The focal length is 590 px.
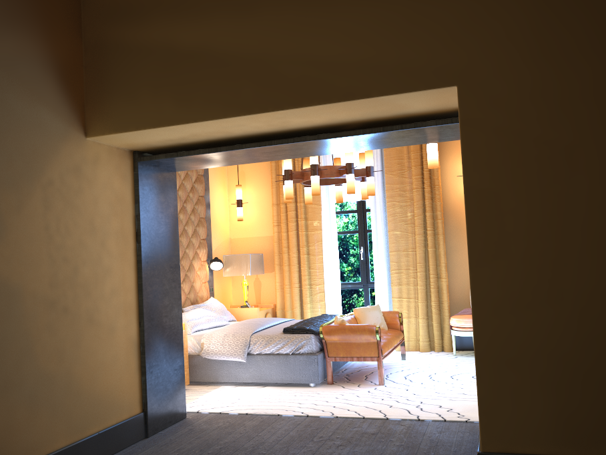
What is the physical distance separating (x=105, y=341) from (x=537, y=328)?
281cm

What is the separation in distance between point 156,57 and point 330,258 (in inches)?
193

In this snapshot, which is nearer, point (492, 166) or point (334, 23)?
point (492, 166)

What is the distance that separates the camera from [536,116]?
318 cm

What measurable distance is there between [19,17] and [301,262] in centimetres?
540

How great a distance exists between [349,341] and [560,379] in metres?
3.05

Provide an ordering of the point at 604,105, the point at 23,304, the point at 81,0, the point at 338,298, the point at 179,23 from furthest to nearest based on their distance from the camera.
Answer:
the point at 338,298 → the point at 81,0 → the point at 179,23 → the point at 23,304 → the point at 604,105

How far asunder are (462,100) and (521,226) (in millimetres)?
763

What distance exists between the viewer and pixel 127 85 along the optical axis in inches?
157

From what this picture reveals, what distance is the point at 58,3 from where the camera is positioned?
3.91 m

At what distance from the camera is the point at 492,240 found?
3218 mm

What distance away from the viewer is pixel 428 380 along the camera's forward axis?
236 inches

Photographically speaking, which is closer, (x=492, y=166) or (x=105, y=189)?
(x=492, y=166)

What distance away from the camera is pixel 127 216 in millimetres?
4473

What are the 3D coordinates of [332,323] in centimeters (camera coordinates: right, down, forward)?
(31, 104, 639)

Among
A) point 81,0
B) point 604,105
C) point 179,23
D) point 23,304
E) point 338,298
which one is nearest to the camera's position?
point 604,105

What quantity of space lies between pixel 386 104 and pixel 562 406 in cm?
196

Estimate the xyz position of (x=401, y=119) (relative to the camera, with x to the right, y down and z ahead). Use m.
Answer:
(0.67, -0.73, 4.03)

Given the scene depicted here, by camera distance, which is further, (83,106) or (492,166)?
(83,106)

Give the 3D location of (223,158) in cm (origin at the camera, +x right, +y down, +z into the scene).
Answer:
(-62, -54, 461)

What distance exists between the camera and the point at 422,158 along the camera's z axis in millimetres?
7944

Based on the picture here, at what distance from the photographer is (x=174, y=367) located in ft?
16.0

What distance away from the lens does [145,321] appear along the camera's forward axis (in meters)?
4.54
